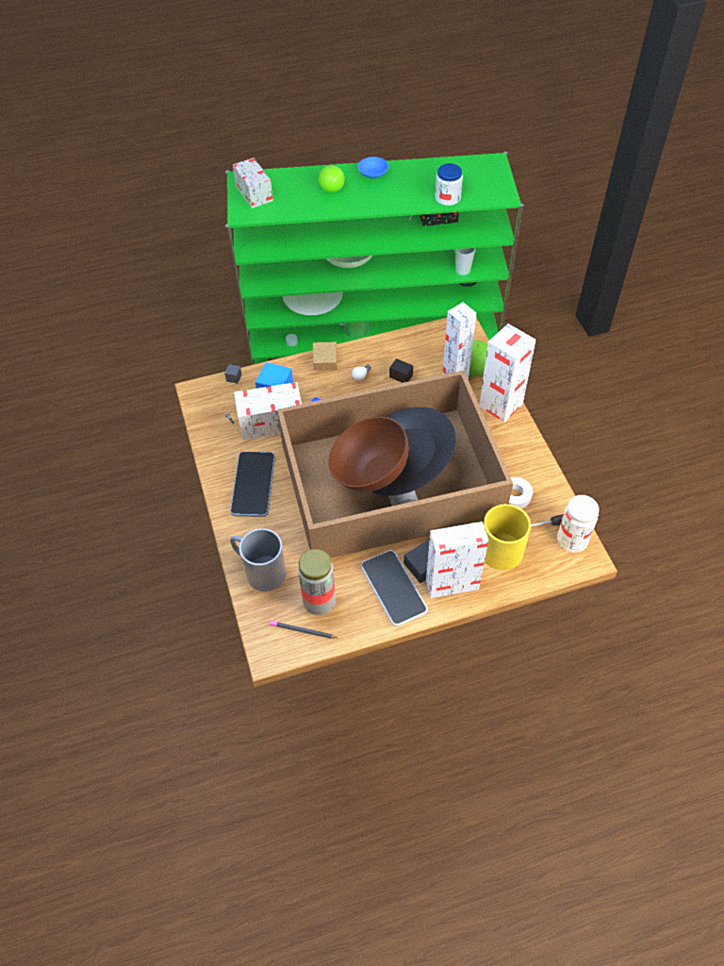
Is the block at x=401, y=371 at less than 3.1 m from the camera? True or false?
True

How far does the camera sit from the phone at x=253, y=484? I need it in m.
1.84 m

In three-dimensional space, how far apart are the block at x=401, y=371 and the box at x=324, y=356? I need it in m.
0.18 m

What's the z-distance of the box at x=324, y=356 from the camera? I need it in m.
2.02 m

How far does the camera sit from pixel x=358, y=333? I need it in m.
3.08 m

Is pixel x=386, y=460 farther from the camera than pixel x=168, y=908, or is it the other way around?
Pixel x=168, y=908

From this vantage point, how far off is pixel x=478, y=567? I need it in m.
1.63 m

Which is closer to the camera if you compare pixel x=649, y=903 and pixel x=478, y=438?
Pixel x=478, y=438

